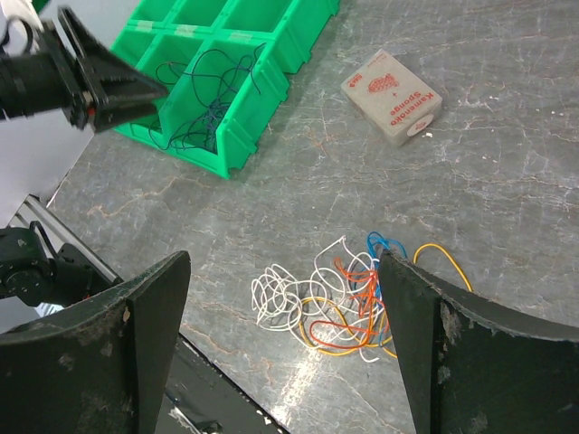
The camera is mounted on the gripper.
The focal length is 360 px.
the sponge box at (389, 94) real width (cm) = 7
